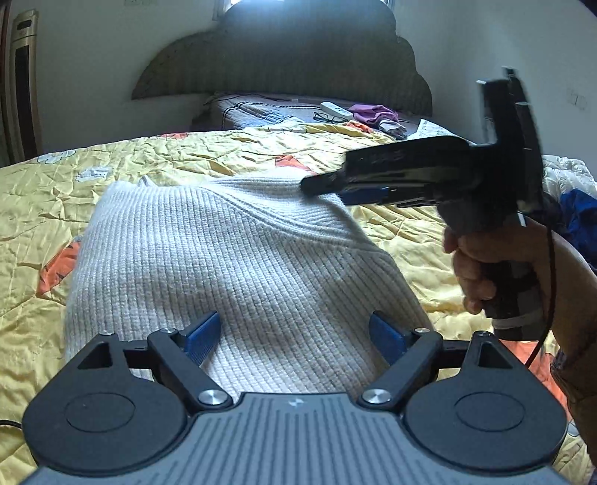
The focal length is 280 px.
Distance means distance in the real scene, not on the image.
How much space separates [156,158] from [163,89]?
3.077 ft

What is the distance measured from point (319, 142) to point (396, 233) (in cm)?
37.2

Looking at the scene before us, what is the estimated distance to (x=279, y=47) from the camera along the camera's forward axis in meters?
1.18

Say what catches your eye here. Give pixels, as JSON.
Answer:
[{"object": "bed", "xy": [111, 180]}, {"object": "white ribbed knit garment", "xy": [231, 253]}]

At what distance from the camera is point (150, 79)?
1008 mm

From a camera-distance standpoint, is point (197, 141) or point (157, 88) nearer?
point (197, 141)

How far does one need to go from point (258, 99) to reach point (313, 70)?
1.610 feet

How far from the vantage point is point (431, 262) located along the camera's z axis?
1.045 feet

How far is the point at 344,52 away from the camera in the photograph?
4.385 ft

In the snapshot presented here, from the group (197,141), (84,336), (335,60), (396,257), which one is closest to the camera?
(84,336)

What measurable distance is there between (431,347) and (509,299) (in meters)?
0.12

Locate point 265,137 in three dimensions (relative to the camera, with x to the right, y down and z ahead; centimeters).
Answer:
(-7.1, -26.2, 62.5)

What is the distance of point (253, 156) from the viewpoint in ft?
1.66

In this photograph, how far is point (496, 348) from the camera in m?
0.07

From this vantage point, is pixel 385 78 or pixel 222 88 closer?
pixel 222 88

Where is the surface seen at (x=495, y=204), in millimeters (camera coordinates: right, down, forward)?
(122, -27, 136)

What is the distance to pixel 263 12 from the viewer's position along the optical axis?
1.02 m

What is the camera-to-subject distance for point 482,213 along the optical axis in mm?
143
